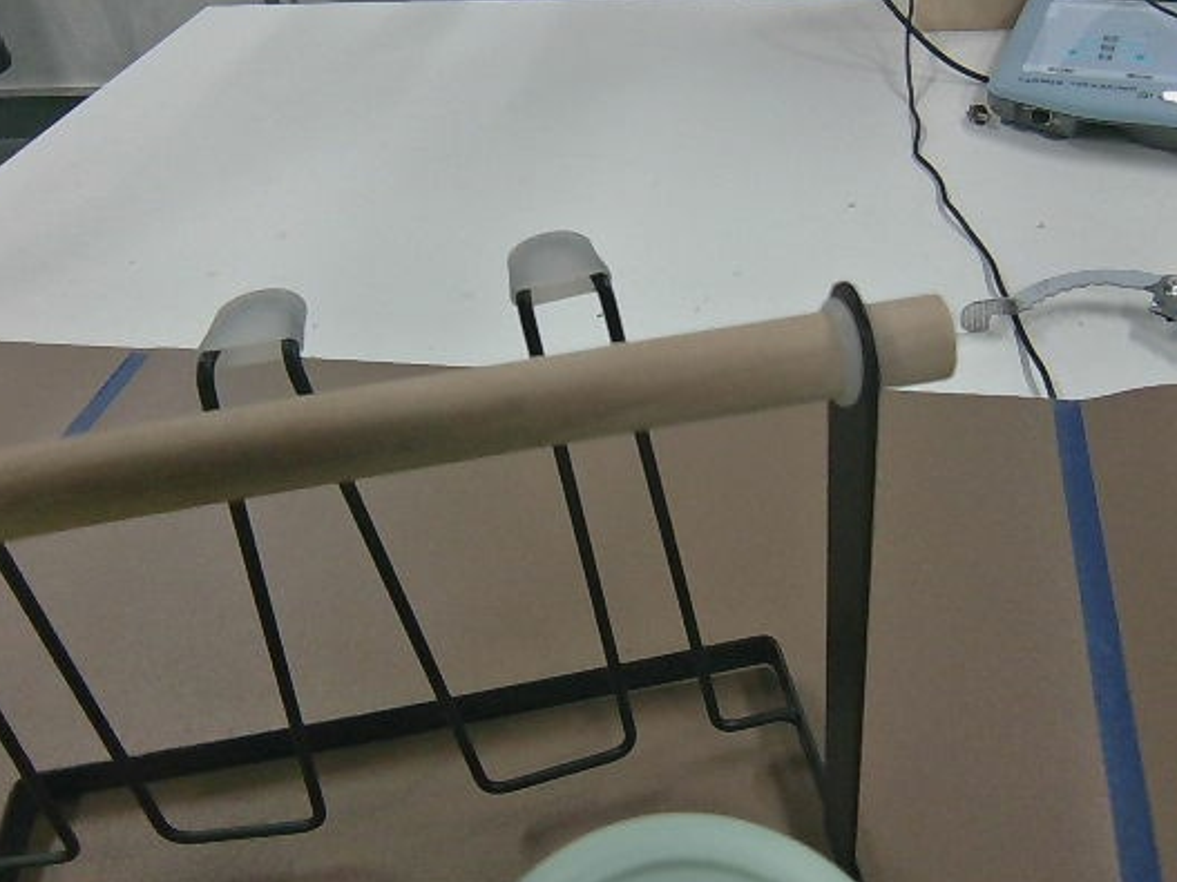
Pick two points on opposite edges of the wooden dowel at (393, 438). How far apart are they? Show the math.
True size ≈ 1.4 cm
Edge pixels: (384, 383), (399, 473)
Size in pixels = sqrt((399 - 384)^2 + (473 - 383)^2) = 91 px
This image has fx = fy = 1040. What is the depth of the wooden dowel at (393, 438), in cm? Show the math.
Depth = focal length * true size / size in pixels = 1040 * 1.4 / 91 = 16.0 cm
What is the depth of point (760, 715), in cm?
29.6
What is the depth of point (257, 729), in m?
0.322
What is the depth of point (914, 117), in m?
0.796
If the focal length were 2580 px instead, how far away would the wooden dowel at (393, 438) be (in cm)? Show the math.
Depth = focal length * true size / size in pixels = 2580 * 1.4 / 91 = 39.7 cm
